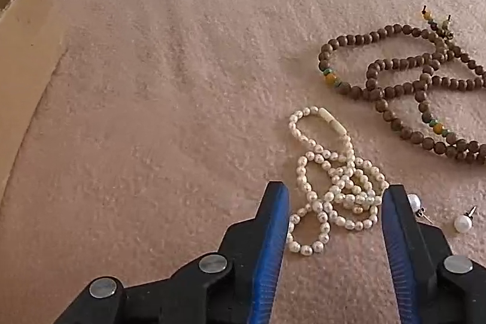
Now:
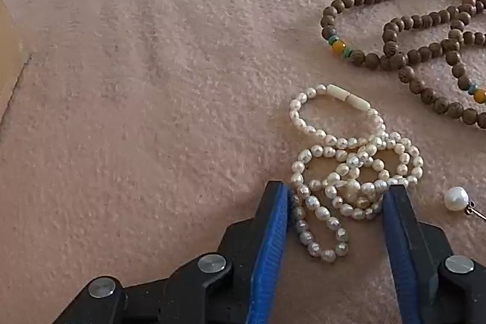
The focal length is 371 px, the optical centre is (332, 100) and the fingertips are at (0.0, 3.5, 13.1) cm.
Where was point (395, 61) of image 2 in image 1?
[374, 95]
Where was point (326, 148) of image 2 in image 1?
[316, 155]
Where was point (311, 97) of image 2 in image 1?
[306, 115]
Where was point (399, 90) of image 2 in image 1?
[374, 118]
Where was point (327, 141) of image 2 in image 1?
[316, 149]
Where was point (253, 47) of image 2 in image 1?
[262, 69]
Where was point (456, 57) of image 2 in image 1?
[423, 96]
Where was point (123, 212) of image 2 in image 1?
[151, 187]
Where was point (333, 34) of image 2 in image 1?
[327, 67]
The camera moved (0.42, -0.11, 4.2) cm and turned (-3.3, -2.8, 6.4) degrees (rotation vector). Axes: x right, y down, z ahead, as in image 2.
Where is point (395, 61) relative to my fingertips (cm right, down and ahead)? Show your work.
Same point in image 1: (374, 95)
Lens distortion: small
Corrected for the turn = (374, 95) rotated by (3.3, 2.8, -6.4) degrees = (391, 68)
Disparity in y = 68 − 61 = 7 px, too small to triangulate
Depth ≈ 15.1 cm
Right of the camera = (x − centre x) × depth ÷ focal length = (395 − 332) × 15.1 ÷ 371 = 2.6 cm
Down from the camera = (y − centre y) × depth ÷ focal length = (61 − 100) × 15.1 ÷ 371 = -1.6 cm
From the fingertips = (right, down, depth) − fingertips = (2.6, -1.6, 15.1) − (0.0, 3.5, 13.1) = (2.6, -5.1, 2.0) cm
Is that point where the fingertips would close? no
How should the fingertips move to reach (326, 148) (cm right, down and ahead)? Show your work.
Same point in image 1: (316, 155)
Lens distortion: small
Corrected for the turn = (316, 155) rotated by (3.3, 2.8, -6.4) degrees = (339, 134)
Disparity in y = 134 − 148 = -14 px
Pixels from centre = 134 − 100 = 34 px
Depth = (focal length × move down − pixels from centre × move ahead) ÷ disparity = (371 × (-0.11) − 34 × 4.2) ÷ (-14) = (-40.81 − 142.8) ÷ (-14) = -183.61 ÷ (-14) = 13.1 cm
Right of the camera = (x − centre x) × depth ÷ focal length = (326 − 332) × 13.1 ÷ 371 = -0.2 cm
Down from the camera = (y − centre y) × depth ÷ focal length = (148 − 100) × 13.1 ÷ 371 = 1.7 cm
From the fingertips = (right, down, depth) − fingertips = (-0.2, 1.7, 13.1) − (0.0, 3.5, 13.1) = (-0.2, -1.8, 0.0) cm
Is that point where the fingertips would close? maybe
